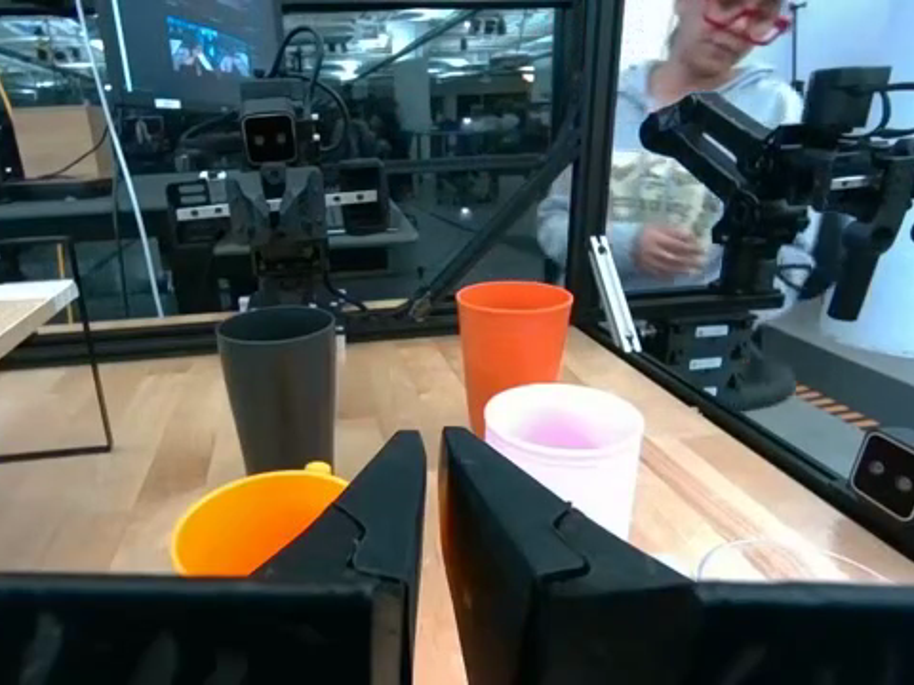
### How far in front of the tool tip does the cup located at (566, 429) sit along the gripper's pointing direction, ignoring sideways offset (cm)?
The cup located at (566, 429) is 25.1 cm ahead.

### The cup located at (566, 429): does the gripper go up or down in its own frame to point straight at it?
You'd move down.

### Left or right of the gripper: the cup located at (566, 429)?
Hmm, right.

